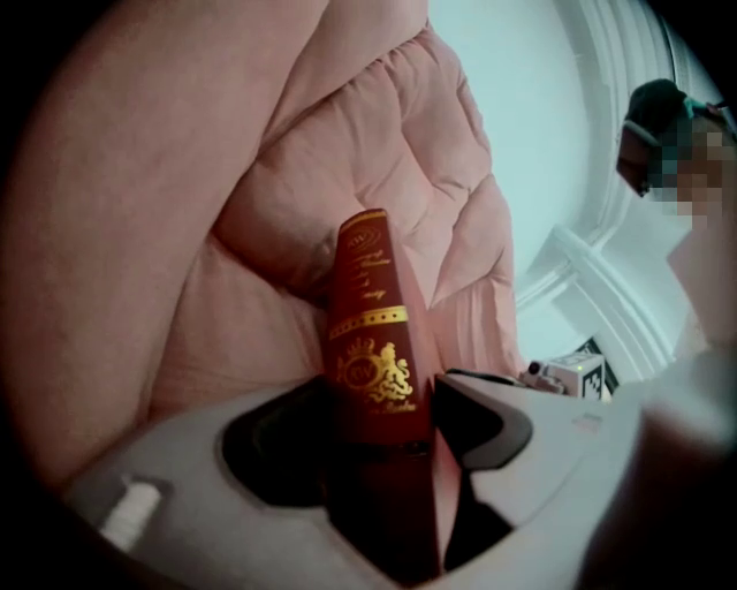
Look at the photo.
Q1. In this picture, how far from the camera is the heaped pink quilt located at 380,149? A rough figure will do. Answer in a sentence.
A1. The distance from the camera to the heaped pink quilt located at 380,149 is 0.18 m.

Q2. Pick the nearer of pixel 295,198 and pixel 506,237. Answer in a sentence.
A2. Of pixel 506,237 and pixel 295,198, the one nearer the lens is pixel 295,198.

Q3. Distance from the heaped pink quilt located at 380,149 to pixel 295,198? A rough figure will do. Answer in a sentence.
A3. The real-world distance between pixel 295,198 and the heaped pink quilt located at 380,149 is approximately 0.14 m.

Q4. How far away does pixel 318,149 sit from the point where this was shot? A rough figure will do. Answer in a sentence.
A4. Along the camera's viewing axis, pixel 318,149 is 0.12 m out.

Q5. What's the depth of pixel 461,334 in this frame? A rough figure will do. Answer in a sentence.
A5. Relative to the camera, pixel 461,334 sits at a depth of 0.29 m.

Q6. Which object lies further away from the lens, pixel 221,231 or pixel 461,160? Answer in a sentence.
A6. Between pixel 221,231 and pixel 461,160, the one lying at greater depth is pixel 461,160.

